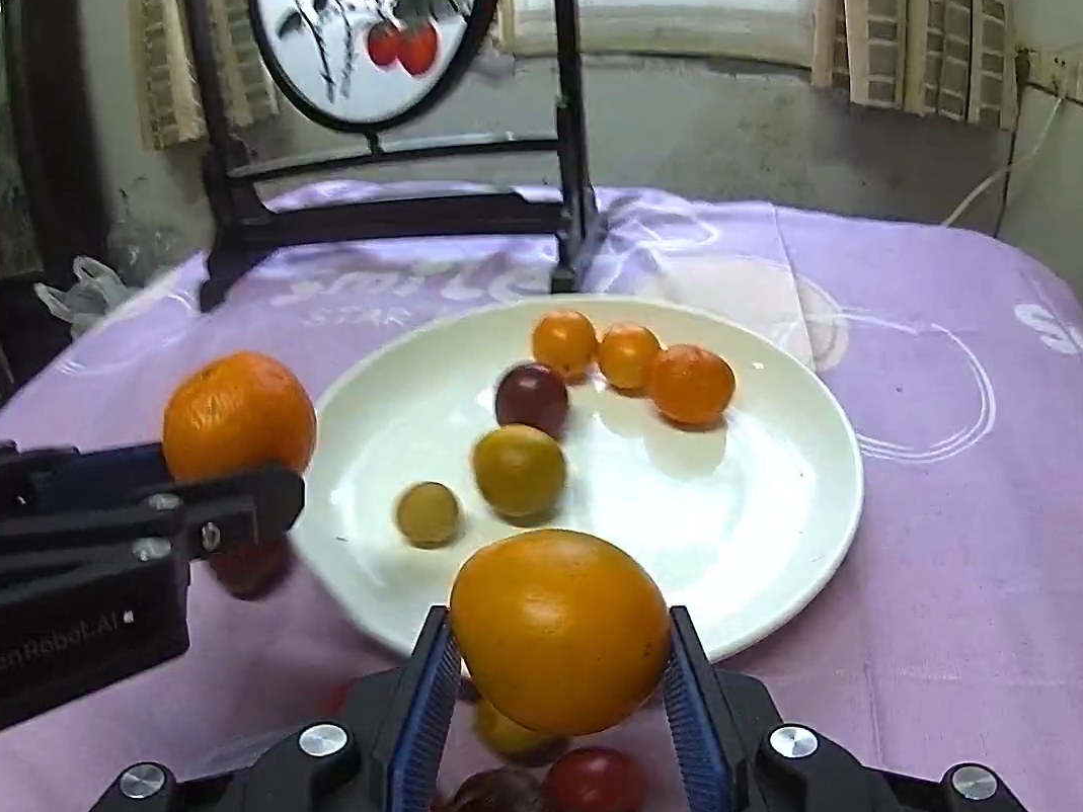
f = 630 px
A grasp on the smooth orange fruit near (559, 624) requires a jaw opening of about 3.6 centimeters.
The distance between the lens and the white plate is 26.3 centimeters.
